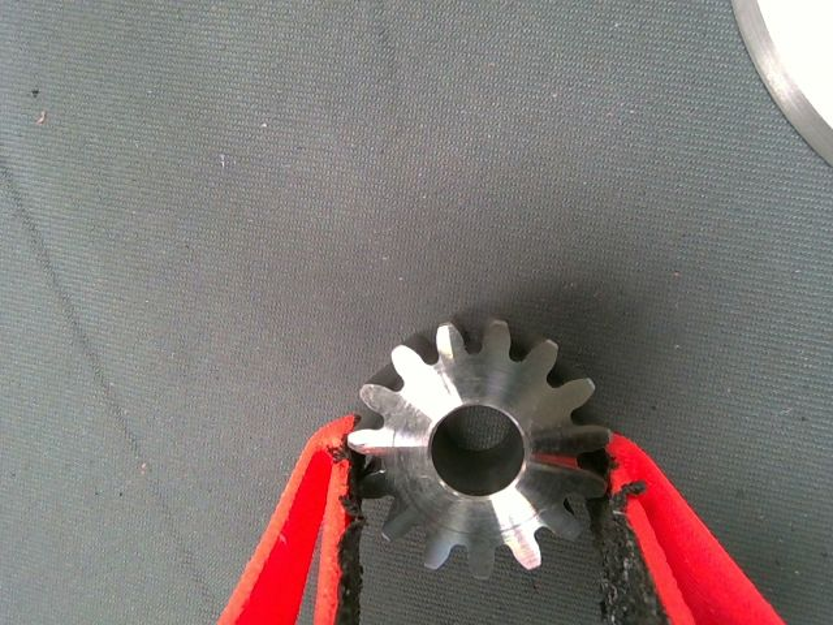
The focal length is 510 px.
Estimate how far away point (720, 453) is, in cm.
10.6
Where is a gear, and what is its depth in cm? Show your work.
Location: (482, 500)
Endpoints: (440, 327), (521, 565)
Size in pixels = sqrt((521 - 440)^2 + (565 - 327)^2) = 251 px
Physical size ≈ 4.2 cm
Distance = focal length * physical size / size in pixels = 510 * 4.2 / 251 = 8.5 cm
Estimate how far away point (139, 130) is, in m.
0.114
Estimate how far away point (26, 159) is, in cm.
11.8
